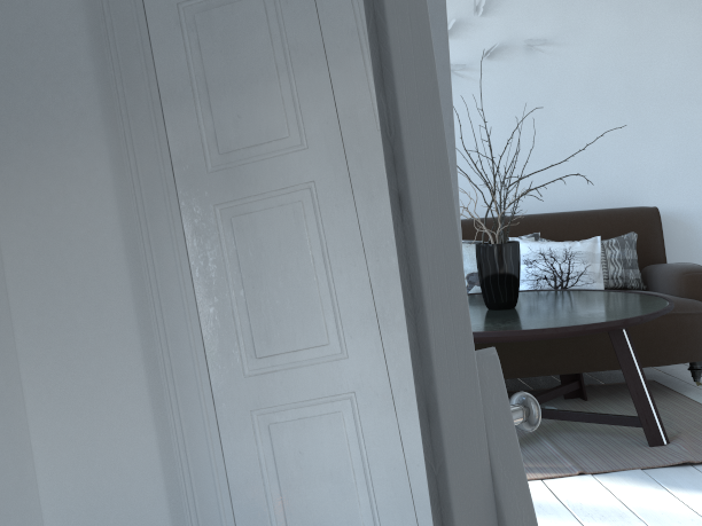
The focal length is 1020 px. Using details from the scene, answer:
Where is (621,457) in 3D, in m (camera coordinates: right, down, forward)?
(0.96, 0.69, 3.64)

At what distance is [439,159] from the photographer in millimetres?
677

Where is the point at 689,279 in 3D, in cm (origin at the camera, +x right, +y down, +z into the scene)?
(156, 7, 469)

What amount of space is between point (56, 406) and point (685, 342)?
171 inches

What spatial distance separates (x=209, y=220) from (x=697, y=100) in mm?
5320

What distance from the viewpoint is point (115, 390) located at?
0.53 metres

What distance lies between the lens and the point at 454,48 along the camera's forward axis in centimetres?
534

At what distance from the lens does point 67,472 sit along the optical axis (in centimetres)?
51

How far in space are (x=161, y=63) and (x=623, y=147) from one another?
5.15 meters

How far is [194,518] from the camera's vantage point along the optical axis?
21.8 inches

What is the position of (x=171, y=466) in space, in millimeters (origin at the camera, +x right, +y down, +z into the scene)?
(-96, 109, 546)

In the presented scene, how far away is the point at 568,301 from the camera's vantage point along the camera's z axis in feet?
13.8

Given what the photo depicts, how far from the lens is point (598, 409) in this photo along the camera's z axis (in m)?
4.41

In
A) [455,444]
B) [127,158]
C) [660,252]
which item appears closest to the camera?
[127,158]

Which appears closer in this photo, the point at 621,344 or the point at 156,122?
the point at 156,122

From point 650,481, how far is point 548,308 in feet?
2.92

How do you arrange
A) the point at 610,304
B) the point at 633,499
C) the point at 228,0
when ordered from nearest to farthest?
the point at 228,0 < the point at 633,499 < the point at 610,304

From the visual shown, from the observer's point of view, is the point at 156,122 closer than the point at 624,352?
Yes

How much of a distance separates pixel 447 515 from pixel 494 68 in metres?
4.90

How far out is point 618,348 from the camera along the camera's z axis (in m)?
3.80

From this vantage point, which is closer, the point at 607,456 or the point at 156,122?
the point at 156,122

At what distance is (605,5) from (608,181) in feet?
3.09

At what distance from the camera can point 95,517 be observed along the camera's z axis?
20.4 inches
